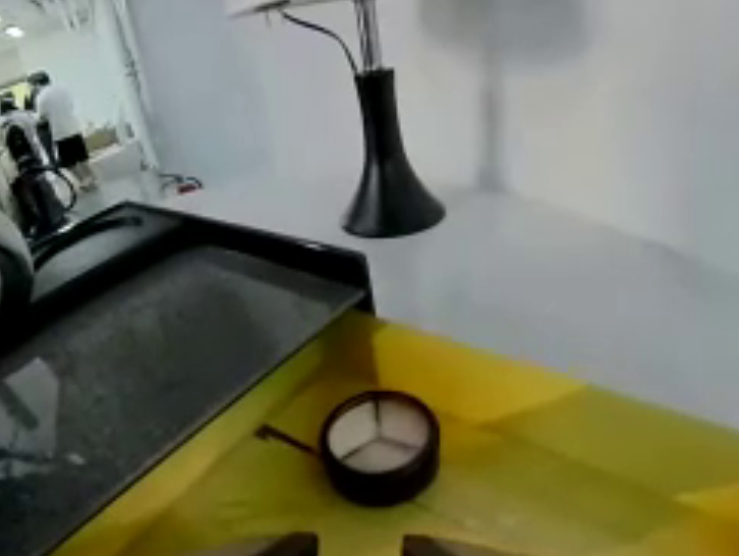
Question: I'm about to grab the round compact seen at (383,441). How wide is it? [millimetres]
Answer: roughly 47 millimetres

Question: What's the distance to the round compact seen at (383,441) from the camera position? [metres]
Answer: Maybe 0.184 metres.

